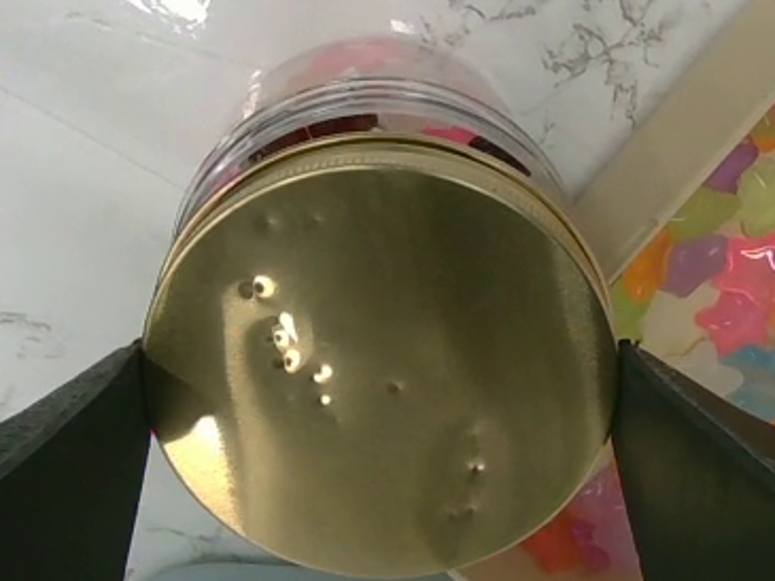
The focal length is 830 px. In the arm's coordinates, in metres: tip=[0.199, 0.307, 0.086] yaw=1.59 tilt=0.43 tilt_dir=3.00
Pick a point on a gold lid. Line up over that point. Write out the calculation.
Gold lid: at (381, 338)
Going straight down, the gripper lands at: (382, 372)
Gap right in the picture ≈ -0.001 m
Gap up in the picture ≈ 0.014 m
Picture right, in the arm's axes = (cos(yaw), sin(yaw)) = (cos(1.59), sin(1.59)) = (-0.019, 1.000)
Picture up, in the arm's axes = (-sin(yaw), cos(yaw)) = (-1.000, -0.019)
Move = gap right × picture right + gap up × picture up = -0.001 × (-0.019, 1.000) + 0.014 × (-1.000, -0.019) = (-0.014, -0.001) m
Target = tip + move = (0.199, 0.307) + (-0.014, -0.001) = (0.185, 0.306) m
Length of the move = √((-0.014)² + (-0.001)²) = 0.014 m
Lined up to begin with (within 0.02 m)? 0.014 < 0.02, so yes
